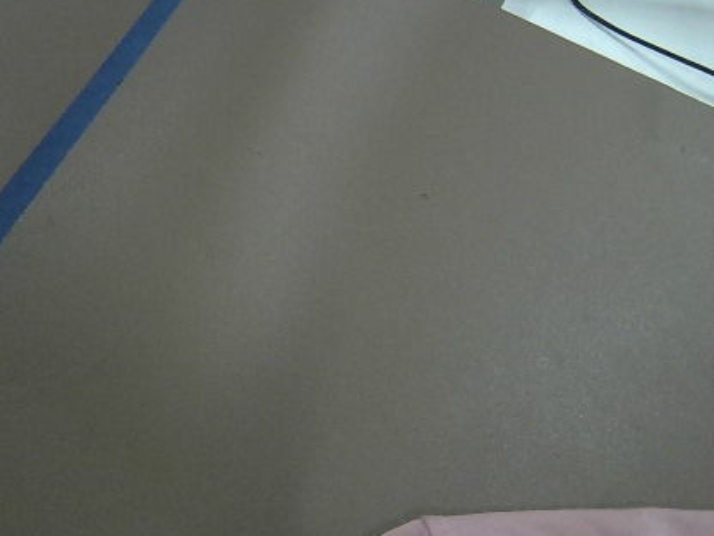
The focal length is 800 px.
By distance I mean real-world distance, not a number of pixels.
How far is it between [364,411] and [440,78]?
14.9 cm

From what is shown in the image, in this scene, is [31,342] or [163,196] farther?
[163,196]

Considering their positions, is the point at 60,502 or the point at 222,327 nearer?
the point at 60,502

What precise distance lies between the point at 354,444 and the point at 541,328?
0.08m

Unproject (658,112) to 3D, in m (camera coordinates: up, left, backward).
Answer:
(0.067, -0.129, -0.354)

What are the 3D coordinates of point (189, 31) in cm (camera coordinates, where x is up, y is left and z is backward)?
(9.0, 6.4, -30.0)

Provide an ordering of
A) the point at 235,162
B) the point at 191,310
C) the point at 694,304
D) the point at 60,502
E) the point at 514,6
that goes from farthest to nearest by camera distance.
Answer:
the point at 514,6, the point at 694,304, the point at 235,162, the point at 191,310, the point at 60,502

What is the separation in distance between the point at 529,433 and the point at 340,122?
12.9cm

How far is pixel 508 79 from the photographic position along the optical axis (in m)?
0.34

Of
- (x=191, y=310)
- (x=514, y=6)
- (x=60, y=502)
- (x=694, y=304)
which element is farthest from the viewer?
(x=514, y=6)

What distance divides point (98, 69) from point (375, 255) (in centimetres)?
11.9

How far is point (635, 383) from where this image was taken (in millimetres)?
280

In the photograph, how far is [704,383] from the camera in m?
0.29

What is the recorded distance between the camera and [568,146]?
1.075 feet

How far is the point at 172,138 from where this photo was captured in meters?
0.27

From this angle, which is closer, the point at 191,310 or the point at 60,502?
the point at 60,502

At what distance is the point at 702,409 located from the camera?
11.14 inches

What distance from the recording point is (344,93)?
1.008 feet

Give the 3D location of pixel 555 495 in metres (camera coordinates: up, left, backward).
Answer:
(-0.069, -0.060, -0.250)

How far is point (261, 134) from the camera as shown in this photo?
28.6 cm

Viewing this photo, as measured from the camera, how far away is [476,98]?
326 mm

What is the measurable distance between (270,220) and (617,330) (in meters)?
0.13

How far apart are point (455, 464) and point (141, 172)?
0.14 metres
